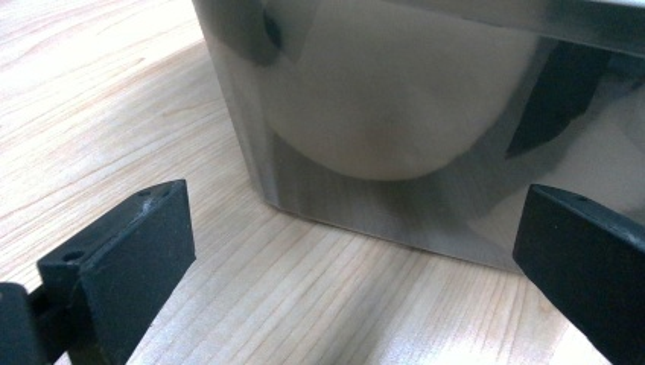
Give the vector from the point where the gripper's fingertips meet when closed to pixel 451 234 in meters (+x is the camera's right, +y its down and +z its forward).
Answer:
(0.045, 0.015, 0.027)

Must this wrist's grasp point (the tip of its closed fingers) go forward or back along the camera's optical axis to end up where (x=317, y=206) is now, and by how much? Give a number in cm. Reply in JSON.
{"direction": "forward", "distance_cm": 4.2}

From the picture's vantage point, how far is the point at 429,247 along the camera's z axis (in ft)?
0.515

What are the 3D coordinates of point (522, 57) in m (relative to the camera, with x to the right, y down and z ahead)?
(0.045, -0.028, 0.073)

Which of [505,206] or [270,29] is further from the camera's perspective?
[505,206]

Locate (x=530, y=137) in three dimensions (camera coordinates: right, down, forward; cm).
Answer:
(5.4, -1.2, 8.6)

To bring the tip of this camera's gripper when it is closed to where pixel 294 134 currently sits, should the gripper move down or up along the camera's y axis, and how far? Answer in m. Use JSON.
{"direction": "up", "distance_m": 0.024}

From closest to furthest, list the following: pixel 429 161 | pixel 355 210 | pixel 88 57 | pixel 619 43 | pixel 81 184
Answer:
pixel 619 43 → pixel 429 161 → pixel 355 210 → pixel 81 184 → pixel 88 57

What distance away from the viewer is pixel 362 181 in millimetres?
125

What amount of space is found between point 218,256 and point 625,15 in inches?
6.09

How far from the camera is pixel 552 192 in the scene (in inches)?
3.20

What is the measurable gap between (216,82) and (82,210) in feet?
0.369

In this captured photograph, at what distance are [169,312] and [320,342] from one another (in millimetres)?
64

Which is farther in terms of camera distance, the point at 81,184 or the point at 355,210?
the point at 81,184

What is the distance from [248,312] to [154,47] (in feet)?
0.673

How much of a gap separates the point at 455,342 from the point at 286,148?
0.109 meters

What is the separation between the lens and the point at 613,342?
0.066 meters

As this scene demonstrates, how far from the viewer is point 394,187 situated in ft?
0.399

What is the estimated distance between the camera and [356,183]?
0.127 metres

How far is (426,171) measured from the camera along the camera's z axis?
0.106m

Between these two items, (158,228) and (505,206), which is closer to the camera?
(158,228)

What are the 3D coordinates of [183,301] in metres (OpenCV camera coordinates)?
(-0.060, 0.051, 0.141)

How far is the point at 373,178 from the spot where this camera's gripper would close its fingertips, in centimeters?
1.5

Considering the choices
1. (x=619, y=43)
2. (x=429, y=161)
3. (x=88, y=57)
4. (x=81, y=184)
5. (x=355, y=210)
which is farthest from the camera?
(x=88, y=57)

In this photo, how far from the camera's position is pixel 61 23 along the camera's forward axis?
0.812ft

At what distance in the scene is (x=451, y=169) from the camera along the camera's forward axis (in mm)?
101

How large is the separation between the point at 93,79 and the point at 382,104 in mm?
213
